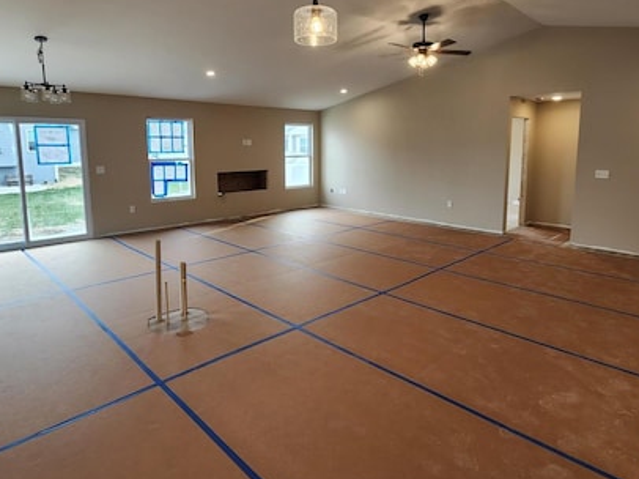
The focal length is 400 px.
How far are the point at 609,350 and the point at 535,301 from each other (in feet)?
3.21

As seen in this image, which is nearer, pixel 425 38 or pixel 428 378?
pixel 428 378

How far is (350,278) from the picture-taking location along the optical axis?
4.94m

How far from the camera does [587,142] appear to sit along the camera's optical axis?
5.71 m

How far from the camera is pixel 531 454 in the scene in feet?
7.31

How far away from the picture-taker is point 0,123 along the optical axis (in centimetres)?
600

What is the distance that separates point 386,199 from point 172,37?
5.45 m

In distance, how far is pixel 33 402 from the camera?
8.91 feet

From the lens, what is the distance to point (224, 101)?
8044mm

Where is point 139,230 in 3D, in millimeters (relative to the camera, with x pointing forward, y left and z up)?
(7592, 3342, 221)

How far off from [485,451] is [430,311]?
69.9 inches

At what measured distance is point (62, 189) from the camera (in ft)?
22.0

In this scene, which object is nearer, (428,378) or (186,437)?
(186,437)

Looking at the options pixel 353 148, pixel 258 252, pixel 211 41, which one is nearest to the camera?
pixel 211 41

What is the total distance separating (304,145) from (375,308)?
22.1 feet

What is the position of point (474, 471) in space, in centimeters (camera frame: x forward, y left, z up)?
(212, -77, -112)

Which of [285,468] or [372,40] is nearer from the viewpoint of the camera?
[285,468]

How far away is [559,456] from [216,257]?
4.60m

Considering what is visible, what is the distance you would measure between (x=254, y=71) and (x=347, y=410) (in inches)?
214

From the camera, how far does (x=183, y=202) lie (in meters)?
8.05

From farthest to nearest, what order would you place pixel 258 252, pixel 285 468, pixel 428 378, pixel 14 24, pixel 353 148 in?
1. pixel 353 148
2. pixel 258 252
3. pixel 14 24
4. pixel 428 378
5. pixel 285 468

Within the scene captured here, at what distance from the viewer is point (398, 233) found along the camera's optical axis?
7.25 m

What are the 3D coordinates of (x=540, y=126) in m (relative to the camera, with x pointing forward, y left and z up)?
(7.54, -4.32, 2.23)
